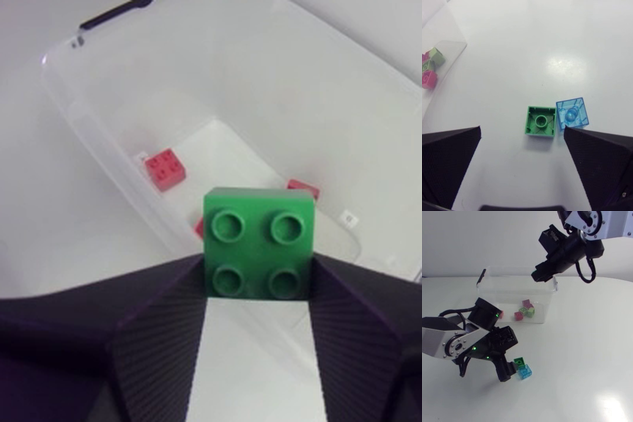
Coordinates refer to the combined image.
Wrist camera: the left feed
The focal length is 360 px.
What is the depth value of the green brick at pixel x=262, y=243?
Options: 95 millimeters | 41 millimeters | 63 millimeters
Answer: 95 millimeters
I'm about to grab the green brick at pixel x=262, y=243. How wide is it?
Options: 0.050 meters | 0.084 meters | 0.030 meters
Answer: 0.030 meters
